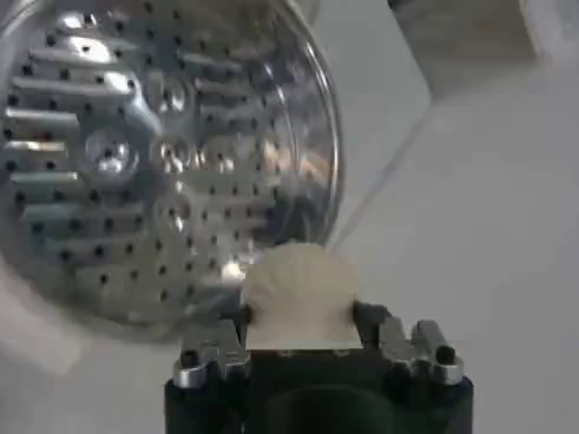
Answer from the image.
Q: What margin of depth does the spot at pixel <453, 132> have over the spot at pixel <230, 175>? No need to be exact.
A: 33 cm
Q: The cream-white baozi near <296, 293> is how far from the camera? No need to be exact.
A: 20 cm
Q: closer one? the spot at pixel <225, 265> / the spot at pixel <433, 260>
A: the spot at pixel <225, 265>
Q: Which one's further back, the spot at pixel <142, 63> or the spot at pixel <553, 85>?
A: the spot at pixel <553, 85>
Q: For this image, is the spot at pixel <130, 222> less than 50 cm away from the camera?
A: yes
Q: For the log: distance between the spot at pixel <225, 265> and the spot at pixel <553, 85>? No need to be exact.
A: 61 cm
